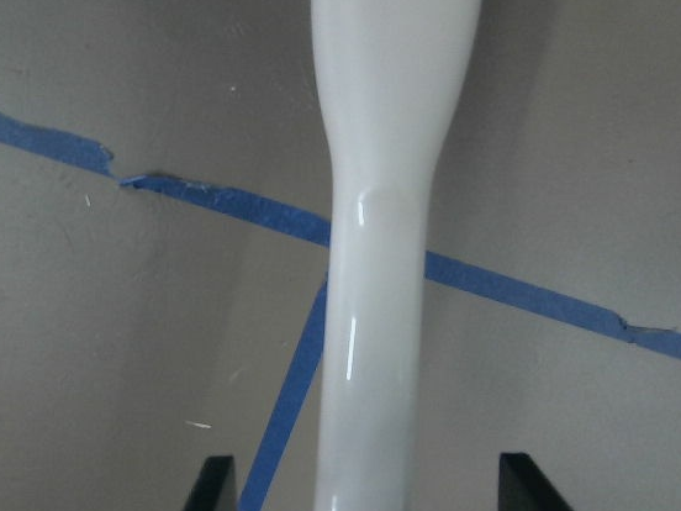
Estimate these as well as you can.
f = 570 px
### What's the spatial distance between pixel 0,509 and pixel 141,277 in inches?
~4.9 inches.

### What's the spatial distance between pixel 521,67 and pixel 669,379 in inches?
~5.3 inches.

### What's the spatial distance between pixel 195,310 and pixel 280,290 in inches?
~1.2 inches.

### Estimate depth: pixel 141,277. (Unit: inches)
~7.8 inches.

